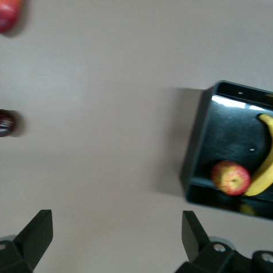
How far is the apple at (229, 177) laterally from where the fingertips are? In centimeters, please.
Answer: 21.4 cm right
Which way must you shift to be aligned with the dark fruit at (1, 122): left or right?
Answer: Left
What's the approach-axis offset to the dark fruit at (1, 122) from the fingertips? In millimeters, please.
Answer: 303 mm
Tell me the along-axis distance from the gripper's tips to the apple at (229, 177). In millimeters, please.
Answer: 288 mm
